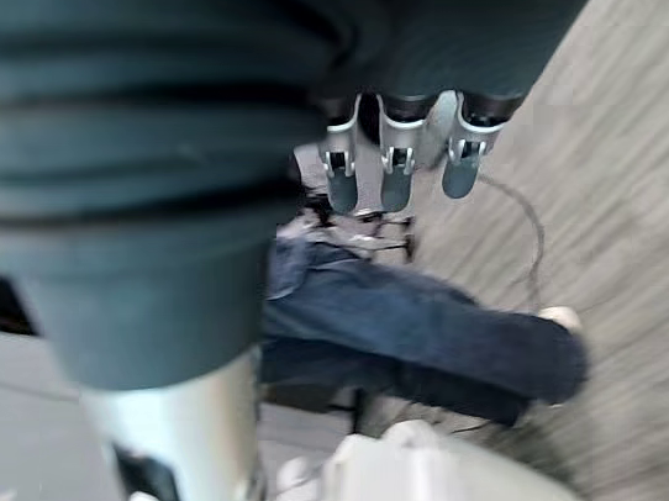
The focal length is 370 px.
Operator: Report the point-to-point distance between the spot at pixel (31,199) and the spot at pixel (343,201).
(1) 5.2 centimeters
(2) 20.7 centimeters
(3) 8.2 centimeters
(4) 13.0 centimeters
Robot: 4
Operator: Report the point-to-point distance between the spot at pixel (400,175) and the spot at pixel (214,211).
(1) 11.8 centimeters
(2) 4.2 centimeters
(3) 7.1 centimeters
(4) 19.9 centimeters
Robot: 1
Operator: Report the point-to-point distance between the spot at pixel (75,360) and the spot at pixel (212,407).
(1) 5.7 centimeters
(2) 4.0 centimeters
Robot: 2
Operator: What's the camera depth reading for the spot at pixel (31,199)?
(1) 5.6 centimeters
(2) 1.8 centimeters
(3) 2.6 centimeters
(4) 3.8 centimeters
Robot: 1
